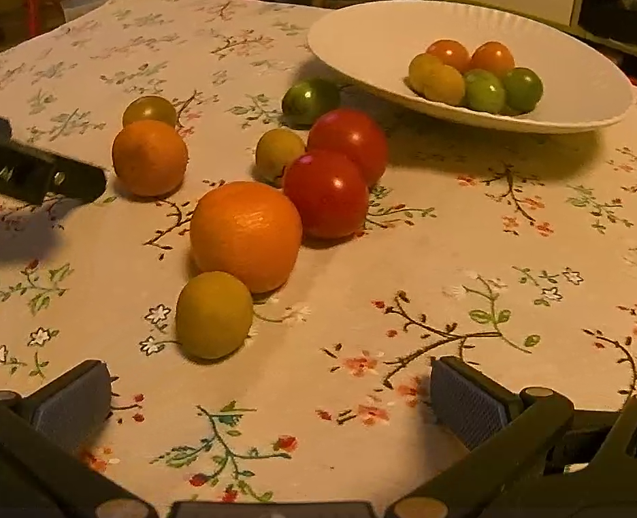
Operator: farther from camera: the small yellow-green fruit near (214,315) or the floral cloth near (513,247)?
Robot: The floral cloth.
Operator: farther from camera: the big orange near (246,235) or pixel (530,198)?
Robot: Pixel (530,198).
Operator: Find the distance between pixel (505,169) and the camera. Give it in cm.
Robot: 25.1 centimetres.
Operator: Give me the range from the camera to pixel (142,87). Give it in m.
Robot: 0.316 metres.
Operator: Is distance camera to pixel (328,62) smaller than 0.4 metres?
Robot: Yes.
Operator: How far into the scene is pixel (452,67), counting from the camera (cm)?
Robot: 27.5 centimetres.
